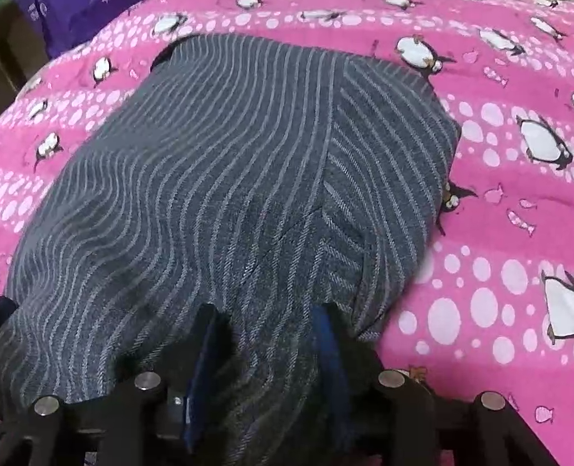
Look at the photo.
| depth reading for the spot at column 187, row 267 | 13.8 centimeters |
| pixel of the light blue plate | light blue plate not visible |
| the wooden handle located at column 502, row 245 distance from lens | not in frame |
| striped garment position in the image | column 214, row 191 |
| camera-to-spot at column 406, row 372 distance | 14.8 centimeters |
